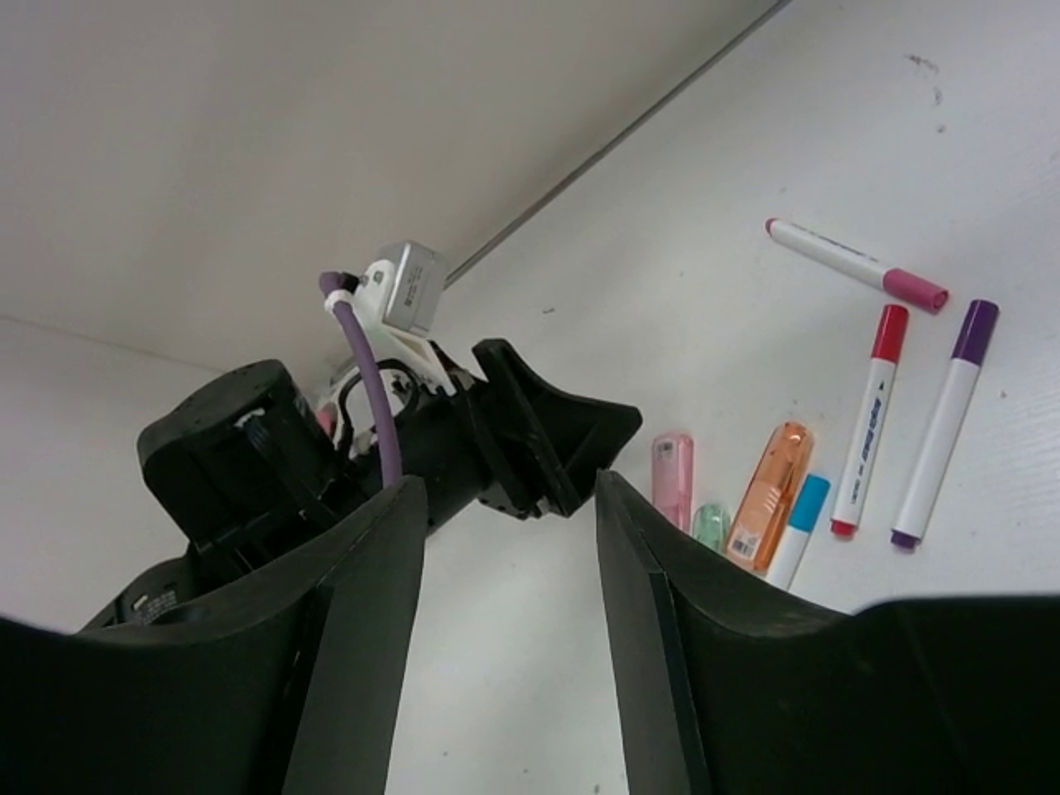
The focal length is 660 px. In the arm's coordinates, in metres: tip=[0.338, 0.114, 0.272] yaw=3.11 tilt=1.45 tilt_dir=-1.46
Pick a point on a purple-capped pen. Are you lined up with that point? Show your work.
Purple-capped pen: pixel (969, 351)
Going straight down, the gripper lands at: (952, 614)
Gap right in the picture ≈ 0.045 m
Gap up in the picture ≈ 0.112 m
Picture right, in the arm's axes = (cos(yaw), sin(yaw)) = (cos(3.11), sin(3.11)) = (-1.000, 0.032)
Picture up, in the arm's axes = (-sin(yaw), cos(yaw)) = (-0.032, -1.000)
Move = gap right · picture right + gap up · picture up = 0.045 · (-1.000, 0.032) + 0.112 · (-0.032, -1.000) = (-0.049, -0.111) m
Target = tip + move = (0.338, 0.114) + (-0.049, -0.111) = (0.289, 0.003) m
Distance to move = √((-0.049)² + (-0.111)²) = 0.121 m
Lined up (within 0.02 m)? 0.121 ≥ 0.02, so no
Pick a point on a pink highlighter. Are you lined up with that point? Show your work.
Pink highlighter: pixel (671, 451)
Going straight down, the gripper lands at: (952, 614)
Gap right in the picture ≈ -0.131 m
Gap up in the picture ≈ 0.123 m
Picture right, in the arm's axes = (cos(yaw), sin(yaw)) = (cos(3.11), sin(3.11)) = (-1.000, 0.032)
Picture up, in the arm's axes = (-sin(yaw), cos(yaw)) = (-0.032, -1.000)
Move = gap right · picture right + gap up · picture up = -0.131 · (-1.000, 0.032) + 0.123 · (-0.032, -1.000) = (0.127, -0.127) m
Target = tip + move = (0.338, 0.114) + (0.127, -0.127) = (0.465, -0.013) m
Distance to move = √(0.127² + (-0.127)²) = 0.180 m
Lined up (within 0.02 m)? 0.180 ≥ 0.02, so no
